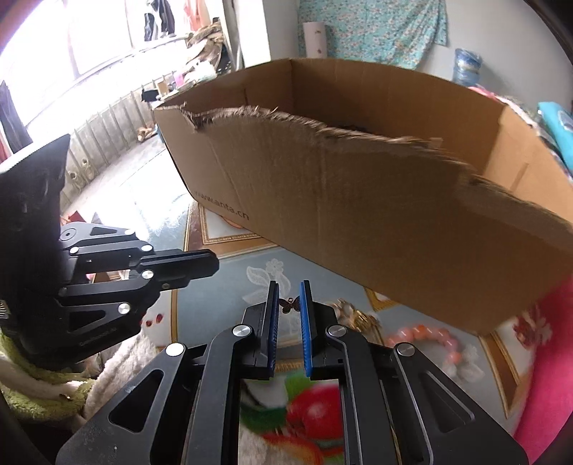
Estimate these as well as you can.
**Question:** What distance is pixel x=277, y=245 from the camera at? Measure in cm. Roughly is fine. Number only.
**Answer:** 21

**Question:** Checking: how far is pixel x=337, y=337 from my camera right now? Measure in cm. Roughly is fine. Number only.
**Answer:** 8

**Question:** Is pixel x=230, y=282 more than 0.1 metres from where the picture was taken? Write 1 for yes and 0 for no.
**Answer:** 1

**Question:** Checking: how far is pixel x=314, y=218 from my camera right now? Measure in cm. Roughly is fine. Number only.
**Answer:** 14

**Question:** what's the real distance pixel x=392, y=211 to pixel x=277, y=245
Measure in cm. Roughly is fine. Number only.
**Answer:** 12

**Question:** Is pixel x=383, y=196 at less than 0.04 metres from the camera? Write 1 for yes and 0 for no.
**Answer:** 0

